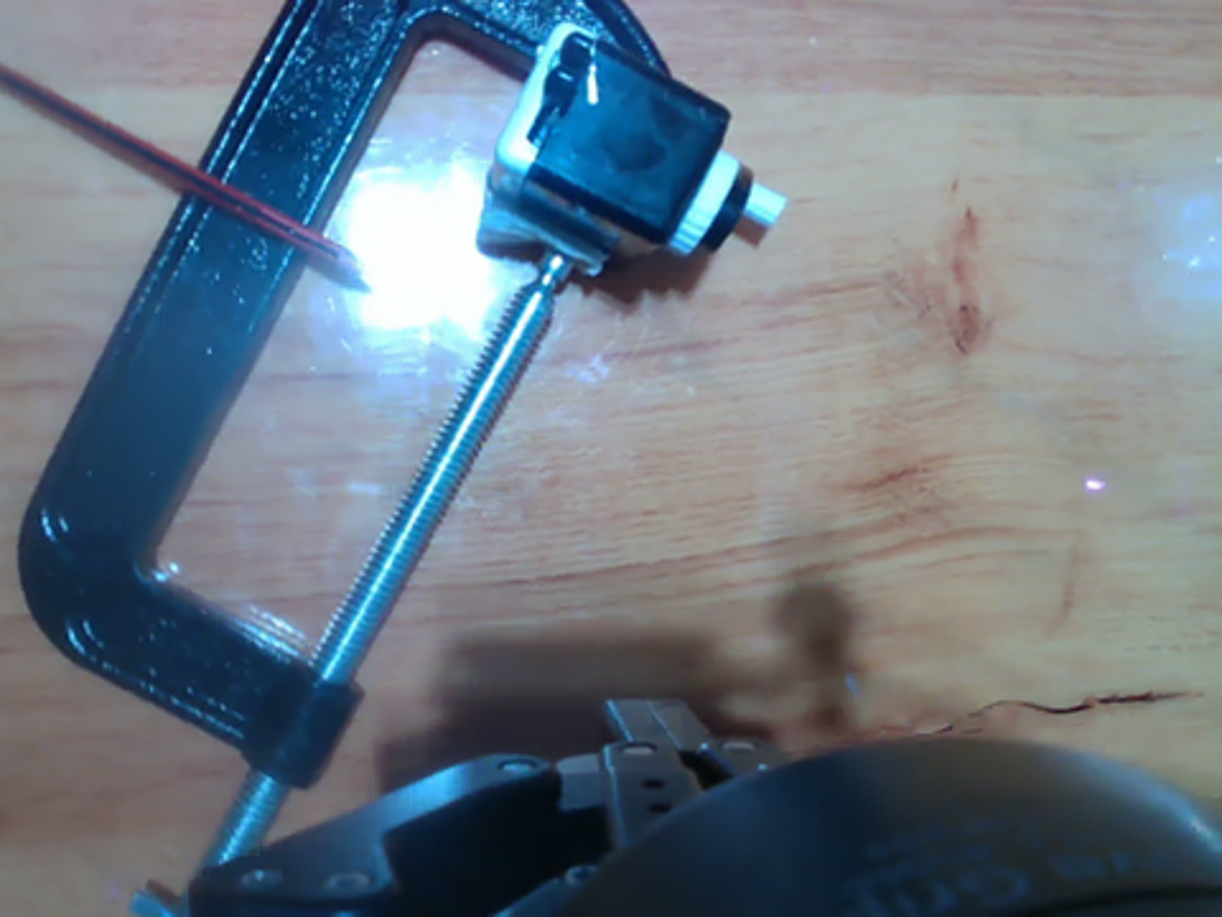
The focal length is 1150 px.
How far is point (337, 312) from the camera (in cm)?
41.6
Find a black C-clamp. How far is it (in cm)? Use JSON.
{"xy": [136, 627], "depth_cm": 40.6}
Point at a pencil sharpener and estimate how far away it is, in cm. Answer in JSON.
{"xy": [617, 179], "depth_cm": 33.1}
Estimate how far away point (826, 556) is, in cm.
41.8
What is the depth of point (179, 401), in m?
0.406
